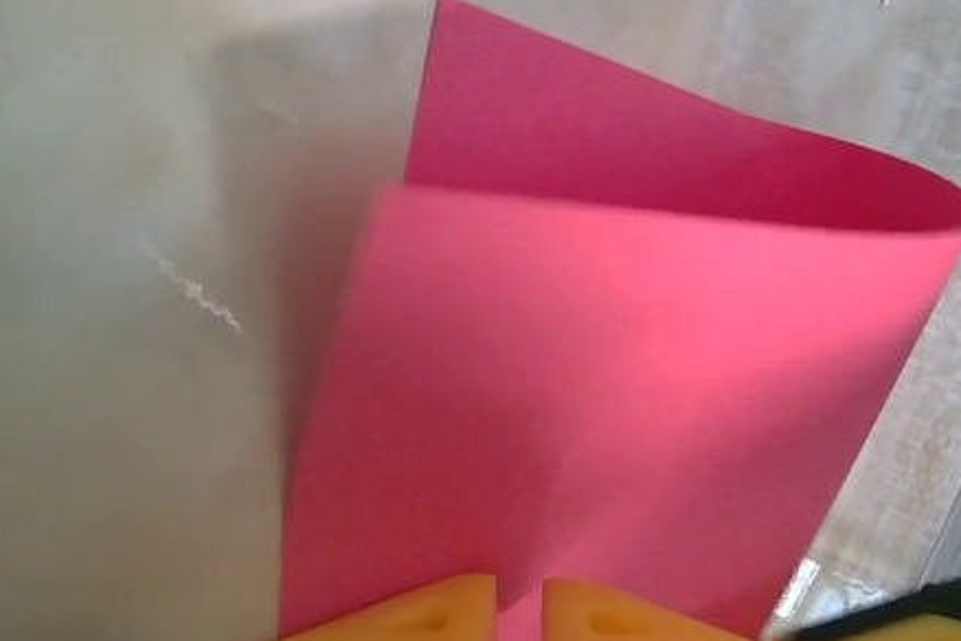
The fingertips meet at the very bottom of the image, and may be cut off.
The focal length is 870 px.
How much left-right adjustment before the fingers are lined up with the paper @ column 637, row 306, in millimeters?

right by 11 mm

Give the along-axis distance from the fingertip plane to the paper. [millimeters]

7 mm

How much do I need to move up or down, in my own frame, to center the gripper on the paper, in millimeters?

up by 34 mm

